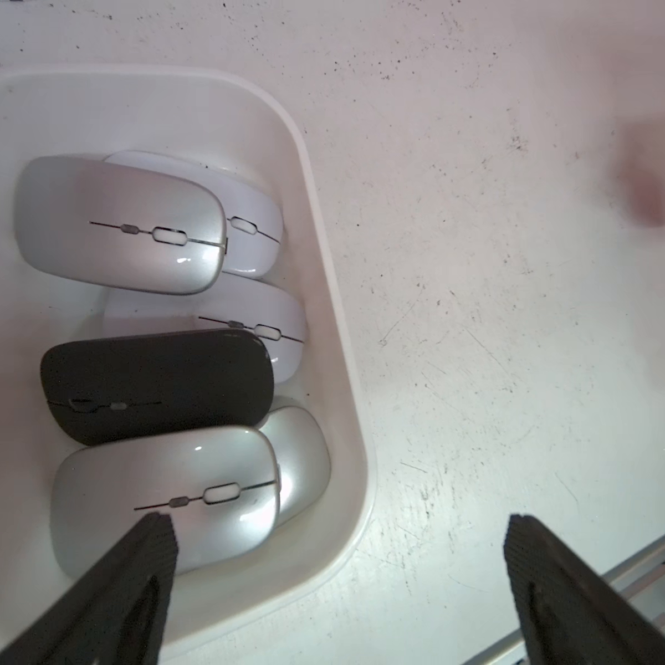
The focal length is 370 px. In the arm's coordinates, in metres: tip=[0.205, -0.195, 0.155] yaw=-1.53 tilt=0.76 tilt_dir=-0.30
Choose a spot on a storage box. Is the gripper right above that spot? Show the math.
Storage box: at (107, 73)
Spot straight below the gripper: (284, 475)
Offset right in the image ≈ -0.099 m
Offset up in the image ≈ 0.179 m
Image right, in the arm's axes = (cos(yaw), sin(yaw)) = (cos(-1.53), sin(-1.53)) = (0.041, -0.999)
Image up, in the arm's axes = (-sin(yaw), cos(yaw)) = (0.999, 0.041)
Move = offset right × image right + offset up × image up = -0.099 × (0.041, -0.999) + 0.179 × (0.999, 0.041) = (0.175, 0.106) m
Target = tip + move = (0.205, -0.195) + (0.175, 0.106) = (0.380, -0.089) m
Length of the move = √(0.175² + 0.106²) = 0.205 m
Lined up (within 0.02 m)? 0.205 ≥ 0.02, so no
